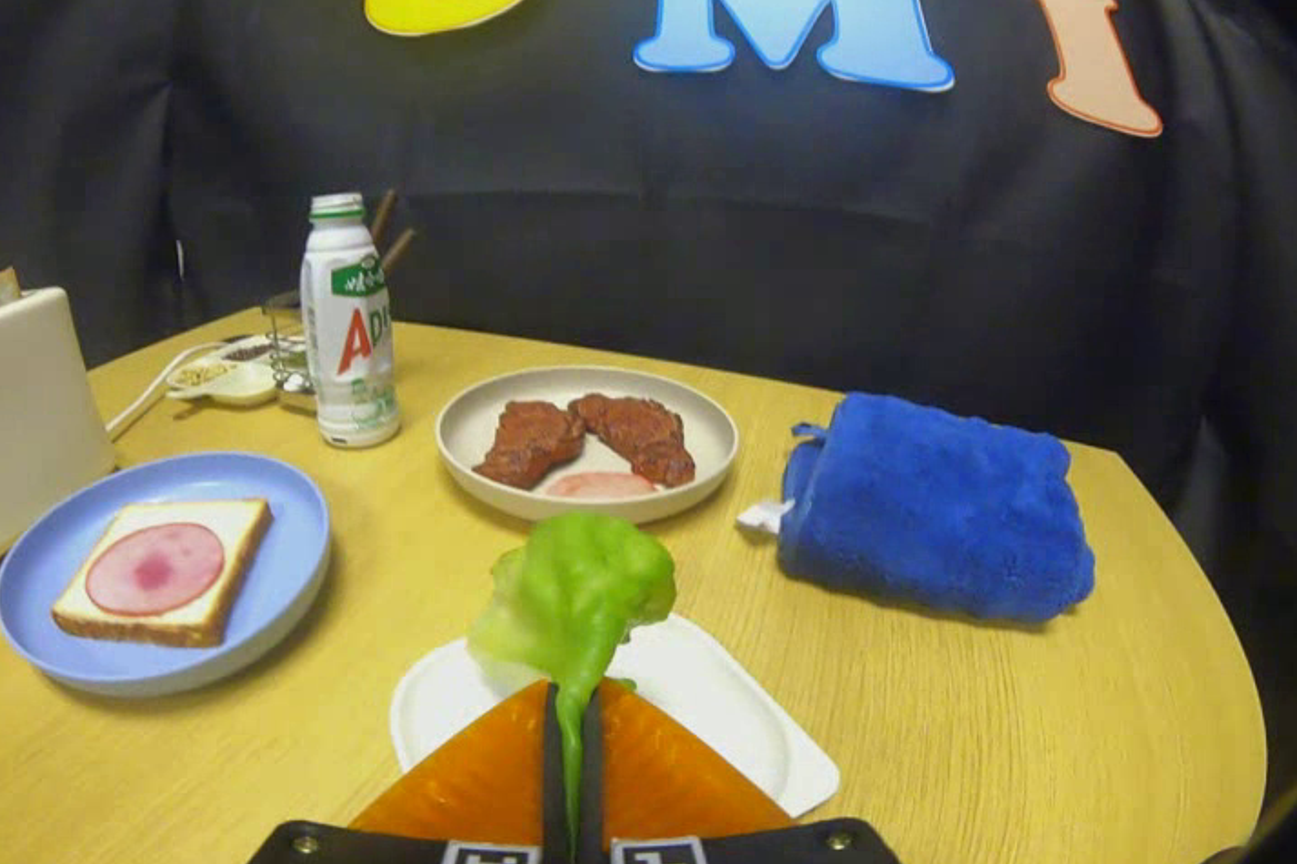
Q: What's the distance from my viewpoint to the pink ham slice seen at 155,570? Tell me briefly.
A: Around 9.7 in.
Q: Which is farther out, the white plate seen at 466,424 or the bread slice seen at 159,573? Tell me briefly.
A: The white plate is more distant.
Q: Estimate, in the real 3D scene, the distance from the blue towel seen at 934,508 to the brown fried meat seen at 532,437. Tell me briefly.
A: 10.2 in
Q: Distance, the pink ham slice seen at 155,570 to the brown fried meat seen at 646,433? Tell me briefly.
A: Best guess: 12.8 in.
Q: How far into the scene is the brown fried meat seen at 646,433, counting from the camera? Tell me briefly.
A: Estimated at 16.3 in.
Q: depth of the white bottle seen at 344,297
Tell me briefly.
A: Looks like 14.4 in.
